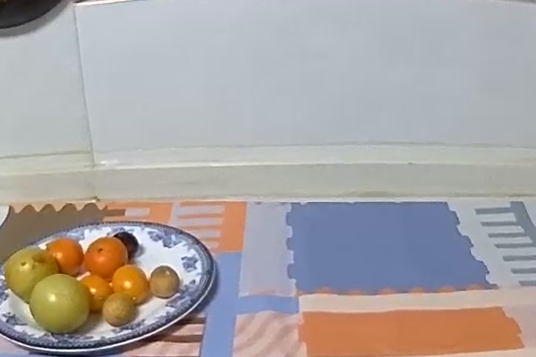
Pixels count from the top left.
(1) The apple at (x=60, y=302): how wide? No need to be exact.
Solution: 2 inches
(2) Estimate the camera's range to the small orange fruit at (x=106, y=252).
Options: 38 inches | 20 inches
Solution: 20 inches
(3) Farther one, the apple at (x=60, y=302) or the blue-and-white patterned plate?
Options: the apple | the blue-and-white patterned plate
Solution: the blue-and-white patterned plate
